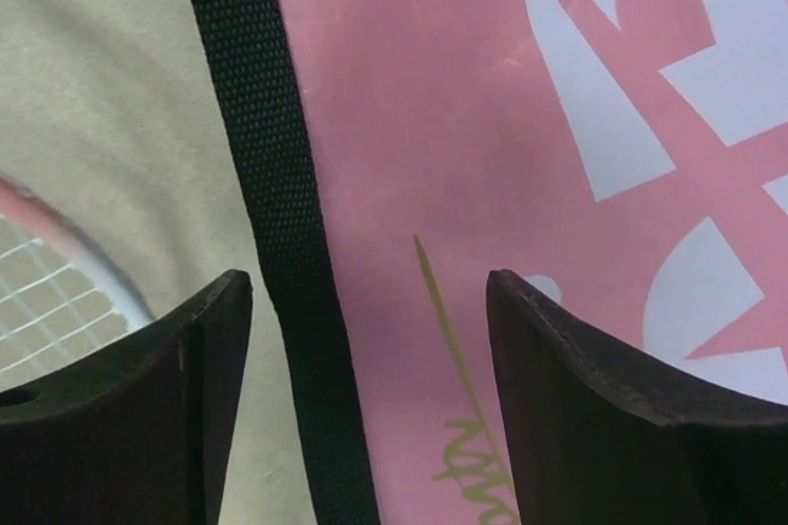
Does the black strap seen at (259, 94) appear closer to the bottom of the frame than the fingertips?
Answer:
no
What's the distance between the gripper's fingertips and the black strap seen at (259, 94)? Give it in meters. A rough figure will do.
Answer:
0.05
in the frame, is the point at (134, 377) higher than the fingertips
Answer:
no
